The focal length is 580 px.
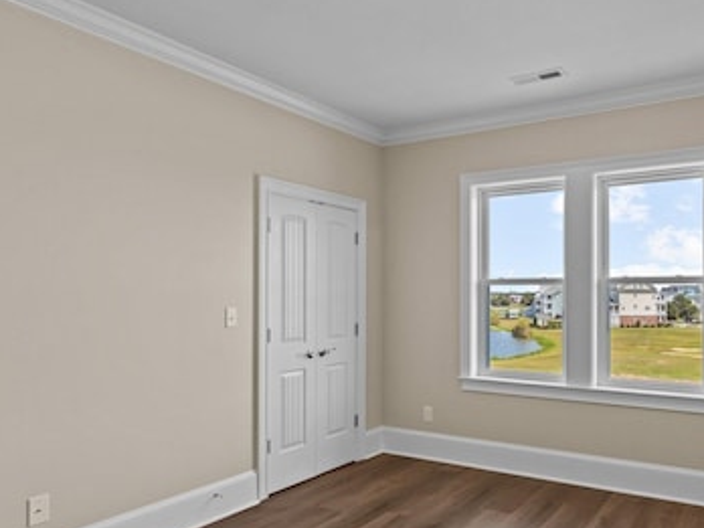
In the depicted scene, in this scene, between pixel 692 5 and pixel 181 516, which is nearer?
pixel 692 5

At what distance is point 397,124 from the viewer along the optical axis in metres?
5.05

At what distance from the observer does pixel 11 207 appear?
3.00 m

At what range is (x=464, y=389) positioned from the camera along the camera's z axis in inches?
185

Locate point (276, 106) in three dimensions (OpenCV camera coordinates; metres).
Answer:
(-0.50, -1.11, 4.34)

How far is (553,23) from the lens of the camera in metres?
3.03

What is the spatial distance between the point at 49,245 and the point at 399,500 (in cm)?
256

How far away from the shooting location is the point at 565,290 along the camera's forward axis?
4240 millimetres

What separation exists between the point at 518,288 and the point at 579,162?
3.59 feet

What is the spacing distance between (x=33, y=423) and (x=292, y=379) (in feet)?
5.67

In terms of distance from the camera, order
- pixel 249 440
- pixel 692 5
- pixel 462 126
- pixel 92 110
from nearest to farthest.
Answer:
pixel 692 5
pixel 92 110
pixel 249 440
pixel 462 126

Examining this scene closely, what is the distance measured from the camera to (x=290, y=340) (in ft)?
14.4

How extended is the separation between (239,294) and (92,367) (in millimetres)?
1036

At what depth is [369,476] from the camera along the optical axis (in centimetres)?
448

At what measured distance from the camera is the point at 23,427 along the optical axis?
2.99 metres

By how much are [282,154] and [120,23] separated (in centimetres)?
131

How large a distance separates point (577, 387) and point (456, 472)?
117 centimetres

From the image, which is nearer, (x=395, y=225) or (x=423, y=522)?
(x=423, y=522)

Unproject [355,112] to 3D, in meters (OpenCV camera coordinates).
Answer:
(0.06, -1.20, 4.76)

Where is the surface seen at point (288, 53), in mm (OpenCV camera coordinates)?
(-350, -1255, 3680)

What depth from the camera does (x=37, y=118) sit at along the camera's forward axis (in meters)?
3.11

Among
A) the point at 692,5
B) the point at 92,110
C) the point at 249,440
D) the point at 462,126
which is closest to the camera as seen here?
the point at 692,5

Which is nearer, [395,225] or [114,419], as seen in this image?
[114,419]
